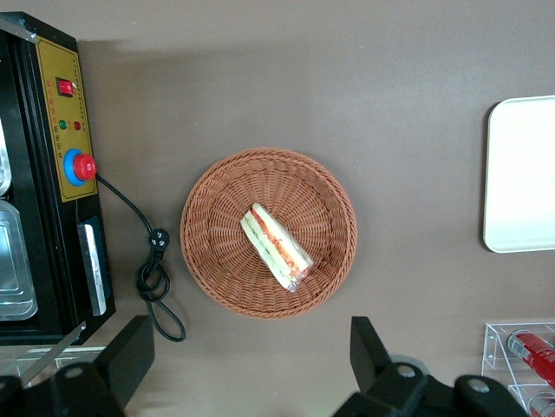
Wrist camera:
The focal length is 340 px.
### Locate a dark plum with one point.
I can't spot any dark plum.

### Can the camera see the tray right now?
yes

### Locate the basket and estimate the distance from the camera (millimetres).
(213,261), 605 mm

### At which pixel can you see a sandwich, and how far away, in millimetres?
(276,246), 522 mm

